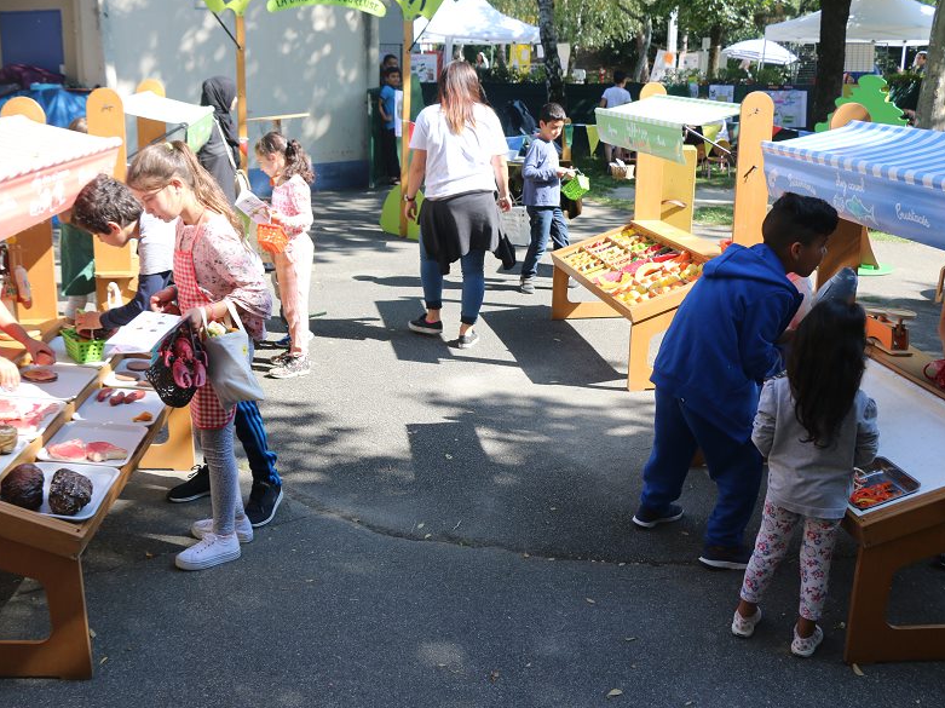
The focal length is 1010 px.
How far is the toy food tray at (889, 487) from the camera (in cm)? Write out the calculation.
Endpoints: (851, 507), (919, 482)
True size ~ 29.3 cm
Size in pixels = sqrt((919 - 851)**2 + (507 - 482)**2) = 72 px
Distance from the camera = focal length * true size / size in pixels = 1010 * 29.3 / 72 = 411.0 cm
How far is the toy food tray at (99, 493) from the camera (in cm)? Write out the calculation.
Endpoints: (42, 473), (120, 473)
True size ~ 31.5 cm
Size in pixels = 120 - 42 = 78 px
Distance from the camera = focal length * true size / size in pixels = 1010 * 31.5 / 78 = 407.9 cm
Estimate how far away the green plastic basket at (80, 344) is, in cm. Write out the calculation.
Endpoints: (60, 335), (104, 350)
True size ~ 24.0 cm
Size in pixels = sqrt((104 - 60)**2 + (350 - 335)**2) = 46 px
Distance from the camera = focal length * true size / size in pixels = 1010 * 24.0 / 46 = 527.0 cm
